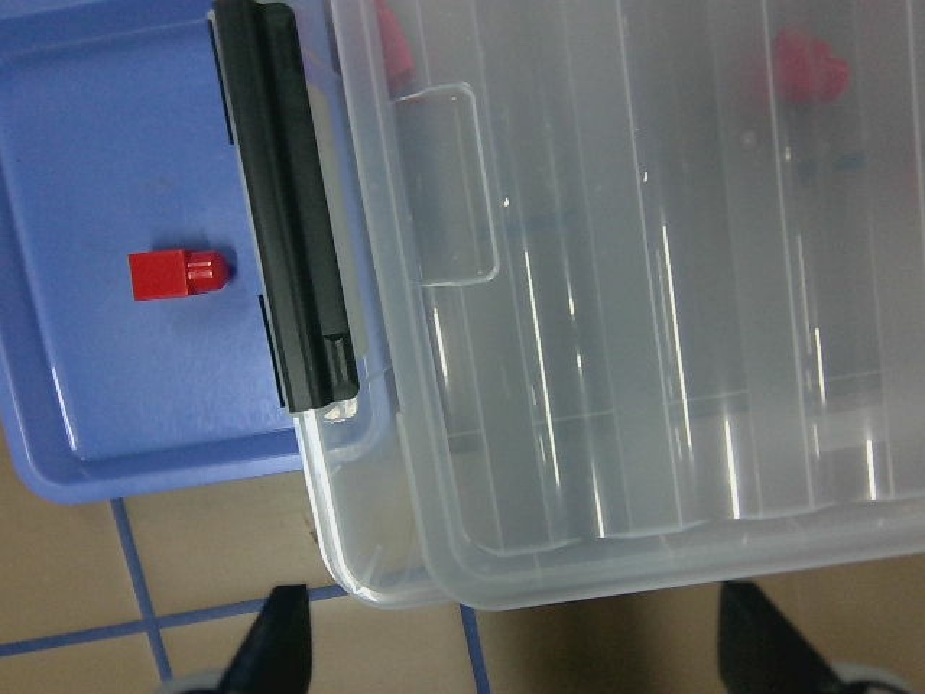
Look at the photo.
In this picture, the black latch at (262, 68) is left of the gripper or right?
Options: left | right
left
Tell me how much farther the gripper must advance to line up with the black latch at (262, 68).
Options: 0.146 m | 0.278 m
0.146 m
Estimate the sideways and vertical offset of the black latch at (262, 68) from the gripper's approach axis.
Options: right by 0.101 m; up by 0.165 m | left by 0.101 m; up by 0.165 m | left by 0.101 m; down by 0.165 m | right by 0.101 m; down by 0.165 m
left by 0.101 m; up by 0.165 m
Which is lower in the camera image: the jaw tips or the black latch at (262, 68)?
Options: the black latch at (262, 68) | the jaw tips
the jaw tips
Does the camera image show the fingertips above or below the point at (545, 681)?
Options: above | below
above
